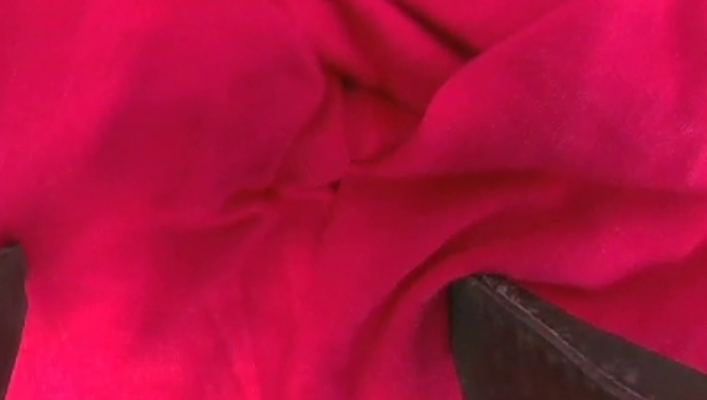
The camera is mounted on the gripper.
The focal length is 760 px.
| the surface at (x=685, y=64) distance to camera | 13cm |
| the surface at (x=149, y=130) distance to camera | 13cm |
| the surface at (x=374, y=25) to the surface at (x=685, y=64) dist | 5cm |
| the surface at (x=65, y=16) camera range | 13cm |
